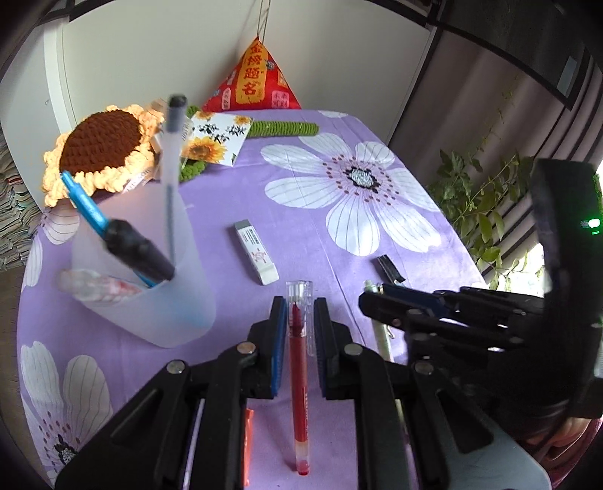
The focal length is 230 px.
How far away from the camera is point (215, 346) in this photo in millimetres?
153

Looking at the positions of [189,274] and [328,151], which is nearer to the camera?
[189,274]

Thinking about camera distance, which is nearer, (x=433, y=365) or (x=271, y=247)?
(x=433, y=365)

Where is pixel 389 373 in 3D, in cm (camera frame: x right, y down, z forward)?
(3.1, 4.5, 6.9)

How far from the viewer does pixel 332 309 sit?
18.8cm

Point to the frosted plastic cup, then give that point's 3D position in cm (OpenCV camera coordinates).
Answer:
(151, 298), at (-6.5, 2.2, 8.2)

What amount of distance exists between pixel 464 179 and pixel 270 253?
1.610 ft

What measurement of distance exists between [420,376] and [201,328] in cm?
14.0

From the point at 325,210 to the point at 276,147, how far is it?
128 millimetres

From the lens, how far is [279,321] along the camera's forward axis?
0.098 metres

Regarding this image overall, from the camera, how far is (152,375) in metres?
0.126

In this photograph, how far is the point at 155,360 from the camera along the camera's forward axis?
0.133 metres

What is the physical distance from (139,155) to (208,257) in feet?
0.542

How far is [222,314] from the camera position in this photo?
6.62 inches

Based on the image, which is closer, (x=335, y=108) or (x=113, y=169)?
(x=113, y=169)

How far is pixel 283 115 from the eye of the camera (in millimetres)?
370

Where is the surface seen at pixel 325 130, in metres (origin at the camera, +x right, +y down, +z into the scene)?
(0.038, -0.201, 0.364)

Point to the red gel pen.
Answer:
(300,381)

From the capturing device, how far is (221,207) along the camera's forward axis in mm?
228
